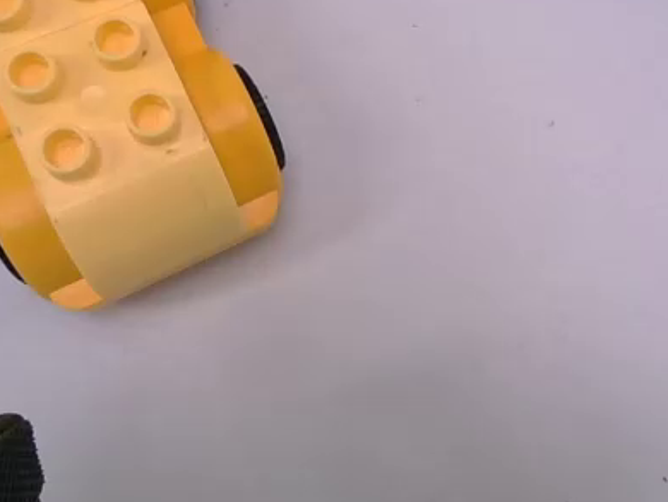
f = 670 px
what's the side-to-side gap from the fingers to the little yellow car at pixel column 88, row 84
(a) right by 5.0 cm
(b) left by 5.0 cm

(b)

